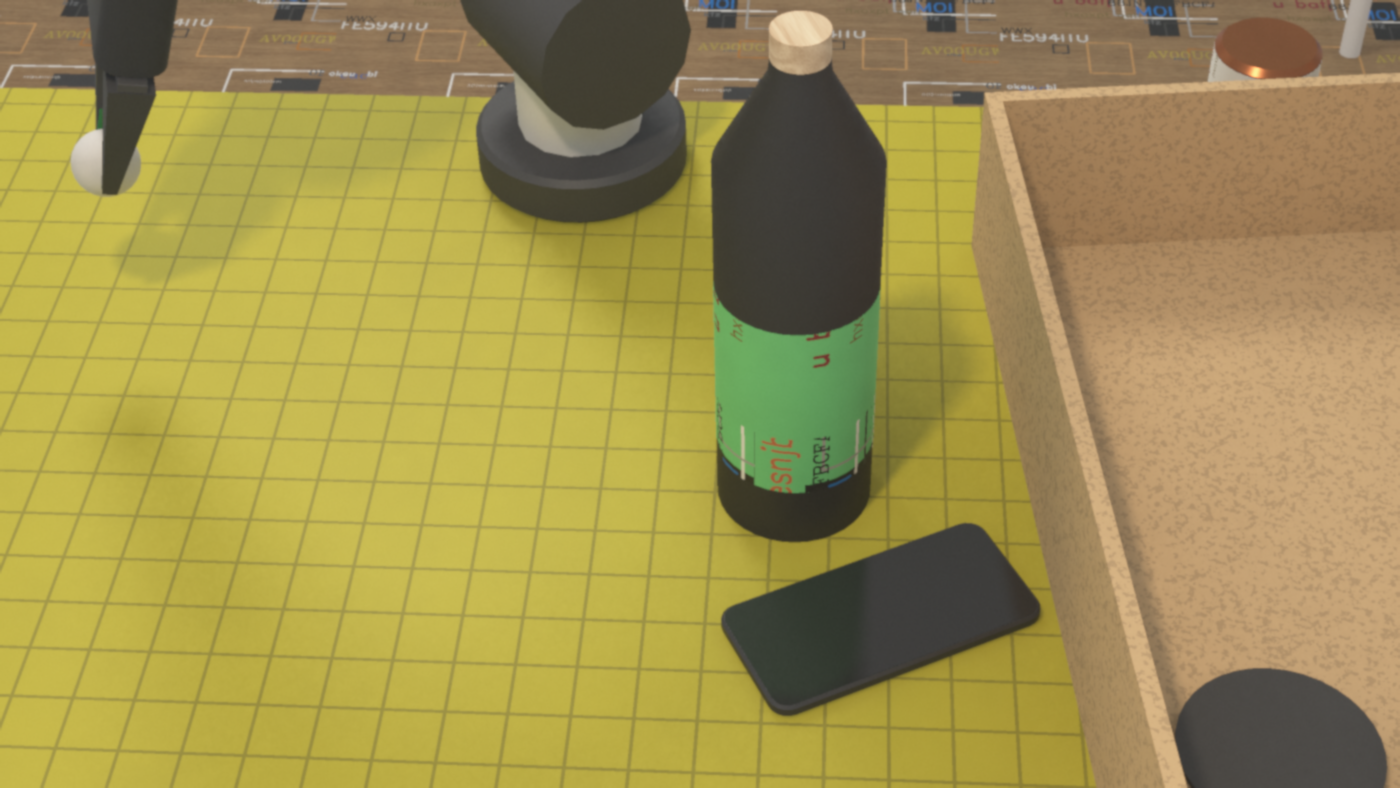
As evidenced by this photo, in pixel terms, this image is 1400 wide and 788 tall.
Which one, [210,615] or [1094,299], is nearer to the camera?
[210,615]

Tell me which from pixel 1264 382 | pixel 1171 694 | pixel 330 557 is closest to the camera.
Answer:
pixel 1171 694

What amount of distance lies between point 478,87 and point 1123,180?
5.826 feet

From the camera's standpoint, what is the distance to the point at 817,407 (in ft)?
3.687

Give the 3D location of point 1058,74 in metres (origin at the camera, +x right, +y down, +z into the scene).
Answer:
(0.502, -0.447, 2.988)

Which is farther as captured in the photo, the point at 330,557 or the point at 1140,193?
the point at 1140,193

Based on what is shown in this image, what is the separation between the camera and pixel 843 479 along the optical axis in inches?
46.10

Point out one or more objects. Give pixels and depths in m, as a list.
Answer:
- phone (878,618): 1.141 m

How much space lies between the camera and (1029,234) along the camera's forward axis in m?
1.198

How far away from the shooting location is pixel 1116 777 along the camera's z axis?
40.18 inches

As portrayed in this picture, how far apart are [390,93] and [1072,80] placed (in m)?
0.952

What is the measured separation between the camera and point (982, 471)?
4.040ft

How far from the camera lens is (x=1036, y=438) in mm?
1185

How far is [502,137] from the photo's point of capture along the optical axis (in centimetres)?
141.7

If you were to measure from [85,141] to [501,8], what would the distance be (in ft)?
0.887

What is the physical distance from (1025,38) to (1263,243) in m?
1.735

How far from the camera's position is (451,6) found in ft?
10.312

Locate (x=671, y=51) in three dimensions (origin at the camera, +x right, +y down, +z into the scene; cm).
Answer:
(-1.8, -21.8, 135.7)
